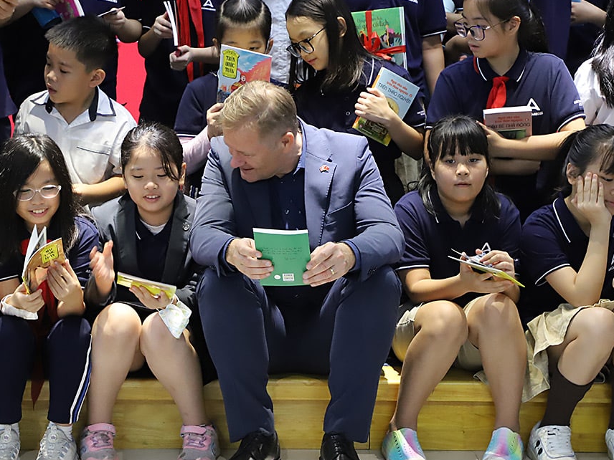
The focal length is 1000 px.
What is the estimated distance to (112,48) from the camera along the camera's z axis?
13.0 feet

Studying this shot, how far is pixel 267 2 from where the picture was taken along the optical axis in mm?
4190

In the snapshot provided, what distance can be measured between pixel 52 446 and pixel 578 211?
1827 mm

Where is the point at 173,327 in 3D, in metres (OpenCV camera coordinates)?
(-0.39, 0.29, 2.93)

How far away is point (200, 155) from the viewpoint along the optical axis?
3720 mm

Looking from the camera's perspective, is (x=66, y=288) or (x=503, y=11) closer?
(x=66, y=288)

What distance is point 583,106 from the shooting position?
3.73 metres

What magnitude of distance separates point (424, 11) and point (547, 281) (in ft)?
4.48

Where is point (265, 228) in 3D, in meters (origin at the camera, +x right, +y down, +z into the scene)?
(-0.13, -0.01, 3.10)

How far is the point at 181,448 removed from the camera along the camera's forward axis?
3.27 meters

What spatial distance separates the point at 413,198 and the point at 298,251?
757 millimetres

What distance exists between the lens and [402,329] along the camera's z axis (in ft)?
10.8

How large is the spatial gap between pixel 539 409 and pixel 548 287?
1.34 ft

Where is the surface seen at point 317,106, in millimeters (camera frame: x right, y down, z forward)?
(39, -466, 3745)

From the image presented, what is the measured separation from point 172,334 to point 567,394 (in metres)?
1.26

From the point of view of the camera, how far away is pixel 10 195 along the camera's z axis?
3.14m

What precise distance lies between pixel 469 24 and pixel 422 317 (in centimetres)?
114

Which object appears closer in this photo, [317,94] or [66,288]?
[66,288]

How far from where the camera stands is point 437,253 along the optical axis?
334 cm

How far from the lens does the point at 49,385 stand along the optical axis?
3.11 meters

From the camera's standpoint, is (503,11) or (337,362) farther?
(503,11)
